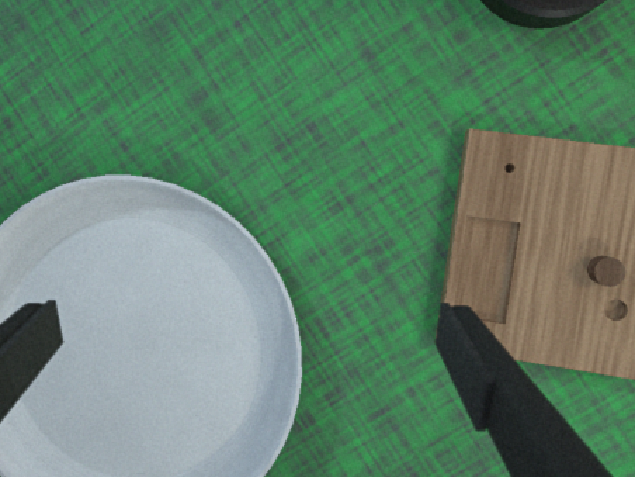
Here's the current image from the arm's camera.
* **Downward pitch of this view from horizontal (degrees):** 83
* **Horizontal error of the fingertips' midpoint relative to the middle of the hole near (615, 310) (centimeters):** 18.5
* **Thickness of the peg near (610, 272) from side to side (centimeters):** 1.7
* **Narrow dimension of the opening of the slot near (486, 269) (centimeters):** 3.1
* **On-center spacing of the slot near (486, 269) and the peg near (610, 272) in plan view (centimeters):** 6.5
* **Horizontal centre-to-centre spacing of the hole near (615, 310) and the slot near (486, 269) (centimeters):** 7.6
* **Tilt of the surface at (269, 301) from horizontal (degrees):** 21
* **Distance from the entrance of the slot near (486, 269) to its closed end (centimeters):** 0.4
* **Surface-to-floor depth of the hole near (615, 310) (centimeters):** 0.4
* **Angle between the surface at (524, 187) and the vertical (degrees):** 90
